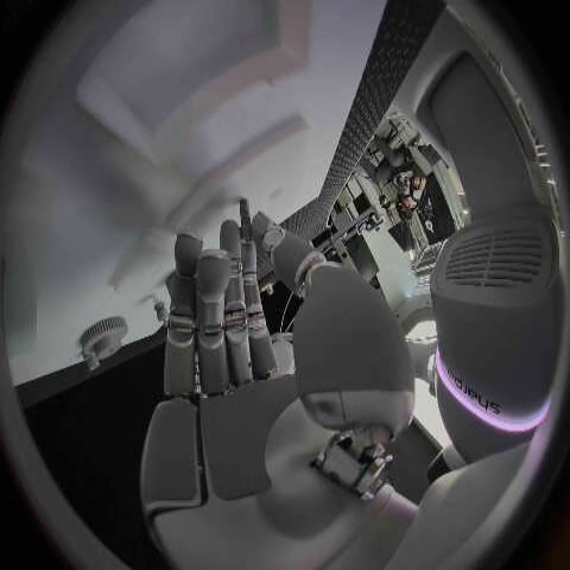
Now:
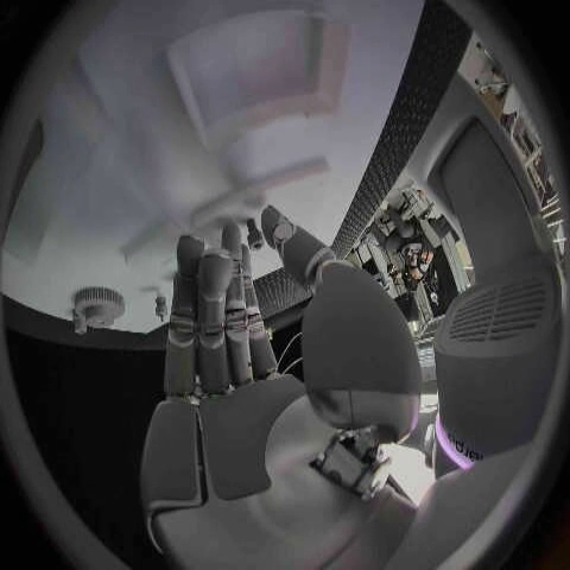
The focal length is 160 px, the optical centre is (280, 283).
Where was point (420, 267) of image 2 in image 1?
[414, 195]
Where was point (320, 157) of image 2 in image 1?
[294, 115]
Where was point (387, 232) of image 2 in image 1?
[376, 162]
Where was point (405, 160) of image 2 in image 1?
[390, 99]
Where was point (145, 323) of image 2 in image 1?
[149, 328]
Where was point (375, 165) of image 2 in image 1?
[359, 107]
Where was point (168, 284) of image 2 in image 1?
[162, 290]
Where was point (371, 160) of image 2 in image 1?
[353, 104]
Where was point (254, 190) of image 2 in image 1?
[227, 173]
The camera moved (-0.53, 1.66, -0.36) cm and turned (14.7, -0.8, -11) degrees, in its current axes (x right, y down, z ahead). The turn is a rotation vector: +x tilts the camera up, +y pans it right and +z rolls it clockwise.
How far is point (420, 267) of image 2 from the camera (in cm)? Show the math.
Same point in image 1: (414, 195)
Lens distortion: too large to triangulate
Depth by eye ≈ 195.7 cm
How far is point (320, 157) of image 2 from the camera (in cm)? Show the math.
Same point in image 1: (294, 115)
Lens distortion: too large to triangulate
Depth by eye ≈ 10.5 cm
